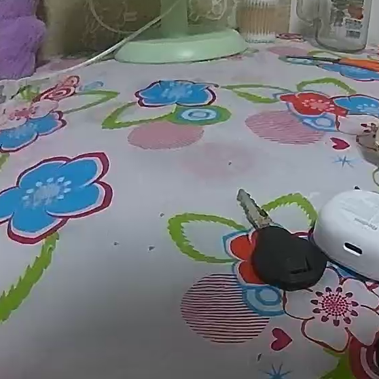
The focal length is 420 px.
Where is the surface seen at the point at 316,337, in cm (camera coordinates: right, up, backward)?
(4.6, -5.3, -14.0)

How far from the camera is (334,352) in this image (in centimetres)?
13.3

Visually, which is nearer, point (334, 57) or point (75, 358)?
point (75, 358)

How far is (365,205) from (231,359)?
9.4cm

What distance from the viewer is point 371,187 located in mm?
229

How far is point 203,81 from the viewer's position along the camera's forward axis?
16.22 inches

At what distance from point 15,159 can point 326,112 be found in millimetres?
245

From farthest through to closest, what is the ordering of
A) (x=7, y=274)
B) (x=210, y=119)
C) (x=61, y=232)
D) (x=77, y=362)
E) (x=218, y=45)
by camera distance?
(x=218, y=45) → (x=210, y=119) → (x=61, y=232) → (x=7, y=274) → (x=77, y=362)

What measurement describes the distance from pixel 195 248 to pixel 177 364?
63mm

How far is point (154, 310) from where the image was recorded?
0.157 m

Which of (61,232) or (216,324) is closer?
(216,324)

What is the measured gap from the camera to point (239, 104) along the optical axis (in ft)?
1.142

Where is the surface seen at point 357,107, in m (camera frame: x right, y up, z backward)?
(0.143, 0.080, -0.348)

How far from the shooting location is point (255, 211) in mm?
209

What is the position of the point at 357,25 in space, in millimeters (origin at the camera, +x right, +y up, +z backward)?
(218, 244, -523)

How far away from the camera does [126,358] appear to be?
138mm

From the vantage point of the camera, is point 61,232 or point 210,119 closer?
point 61,232

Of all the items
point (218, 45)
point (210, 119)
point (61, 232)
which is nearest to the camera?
point (61, 232)

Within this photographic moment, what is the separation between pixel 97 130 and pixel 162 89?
0.099m

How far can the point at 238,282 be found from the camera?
0.168m

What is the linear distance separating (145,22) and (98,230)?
50.0 cm

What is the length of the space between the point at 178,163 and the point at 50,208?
81 mm

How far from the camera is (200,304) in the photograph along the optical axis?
0.158m
